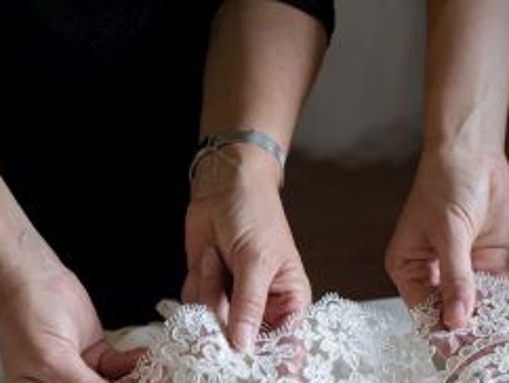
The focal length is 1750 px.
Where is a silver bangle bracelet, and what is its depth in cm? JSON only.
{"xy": [236, 139], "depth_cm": 124.0}
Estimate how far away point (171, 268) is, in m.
1.388
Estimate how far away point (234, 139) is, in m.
1.240
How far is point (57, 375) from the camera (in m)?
1.130
